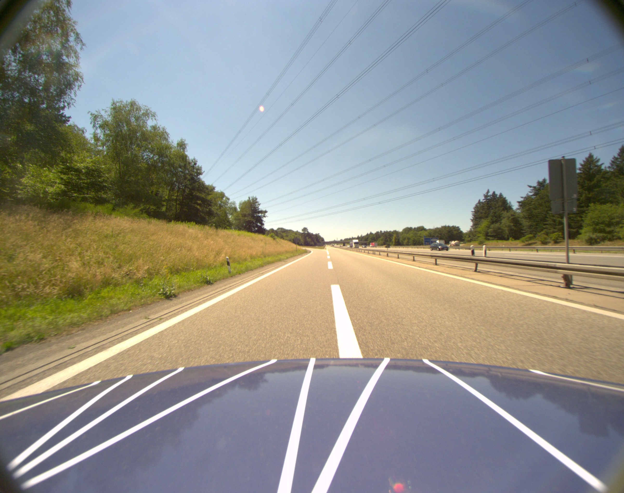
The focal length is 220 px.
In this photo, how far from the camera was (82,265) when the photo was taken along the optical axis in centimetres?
718

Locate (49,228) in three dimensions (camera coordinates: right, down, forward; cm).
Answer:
(-1011, -80, 839)

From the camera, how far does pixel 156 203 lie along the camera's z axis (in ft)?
71.4

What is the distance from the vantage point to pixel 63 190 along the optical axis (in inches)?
804

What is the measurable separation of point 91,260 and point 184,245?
6358mm

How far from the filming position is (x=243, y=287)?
9.23m

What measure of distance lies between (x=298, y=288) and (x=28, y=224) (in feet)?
33.3

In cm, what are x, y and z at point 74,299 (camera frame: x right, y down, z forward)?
(-648, 137, 596)

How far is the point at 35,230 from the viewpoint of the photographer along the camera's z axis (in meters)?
7.29

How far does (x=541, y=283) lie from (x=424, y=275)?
4.01m

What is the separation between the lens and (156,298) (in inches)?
257

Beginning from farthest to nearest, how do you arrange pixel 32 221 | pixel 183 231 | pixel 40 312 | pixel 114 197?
1. pixel 114 197
2. pixel 183 231
3. pixel 32 221
4. pixel 40 312

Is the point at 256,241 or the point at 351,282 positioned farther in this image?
the point at 256,241

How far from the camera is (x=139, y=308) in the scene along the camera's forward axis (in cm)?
585

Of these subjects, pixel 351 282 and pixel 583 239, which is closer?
pixel 351 282

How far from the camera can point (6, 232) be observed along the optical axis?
22.2 feet

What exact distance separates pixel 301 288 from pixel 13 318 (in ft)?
22.9

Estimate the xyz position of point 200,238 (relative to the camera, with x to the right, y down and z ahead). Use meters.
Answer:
(-8.93, -0.81, 17.43)

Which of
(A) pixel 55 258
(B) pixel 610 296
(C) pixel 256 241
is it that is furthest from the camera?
(C) pixel 256 241

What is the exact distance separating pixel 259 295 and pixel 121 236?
358 inches

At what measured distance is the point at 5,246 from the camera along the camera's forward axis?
6510 mm

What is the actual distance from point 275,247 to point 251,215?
21239mm

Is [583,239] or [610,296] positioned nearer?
[610,296]
